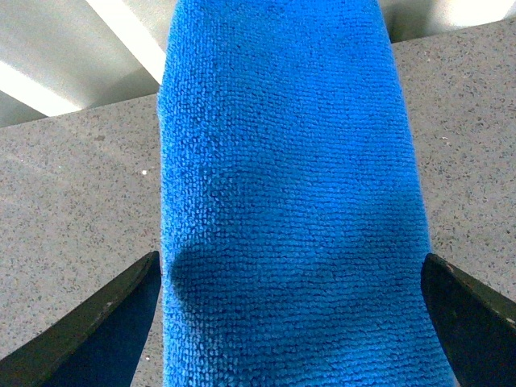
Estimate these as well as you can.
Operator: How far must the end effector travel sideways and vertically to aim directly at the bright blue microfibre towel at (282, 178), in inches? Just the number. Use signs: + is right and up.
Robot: (0.0, 0.8)
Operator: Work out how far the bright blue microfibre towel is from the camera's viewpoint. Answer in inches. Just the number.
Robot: 4.4
